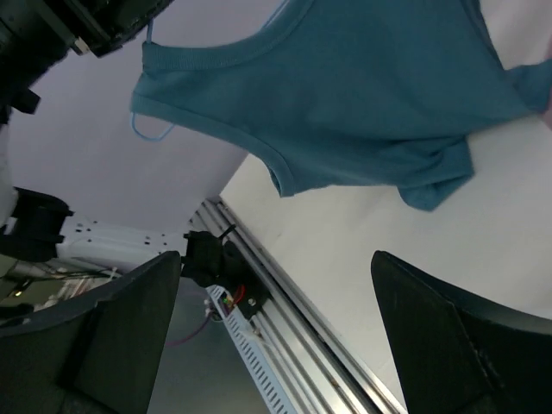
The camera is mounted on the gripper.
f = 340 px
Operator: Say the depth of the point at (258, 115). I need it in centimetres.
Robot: 34.0
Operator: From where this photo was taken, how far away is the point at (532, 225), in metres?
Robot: 0.395
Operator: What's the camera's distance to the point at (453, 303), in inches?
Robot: 3.3
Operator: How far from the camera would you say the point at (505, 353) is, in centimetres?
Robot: 6.1
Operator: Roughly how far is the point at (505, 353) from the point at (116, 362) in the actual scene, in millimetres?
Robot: 91
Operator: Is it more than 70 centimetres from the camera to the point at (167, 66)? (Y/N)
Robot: N
